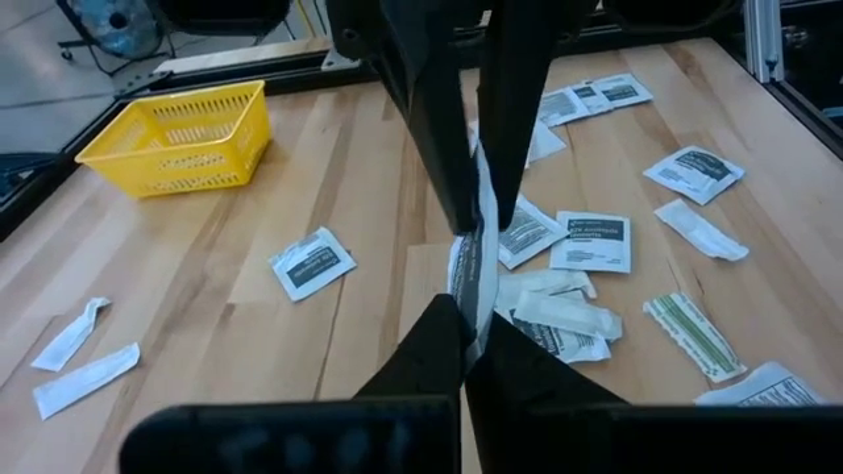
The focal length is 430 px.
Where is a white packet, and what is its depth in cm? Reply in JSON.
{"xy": [675, 212], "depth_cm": 29.4}
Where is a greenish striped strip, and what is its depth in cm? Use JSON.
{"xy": [665, 302], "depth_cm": 24.6}
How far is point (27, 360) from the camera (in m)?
0.298
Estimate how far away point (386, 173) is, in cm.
38.2
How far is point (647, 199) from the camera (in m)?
0.308
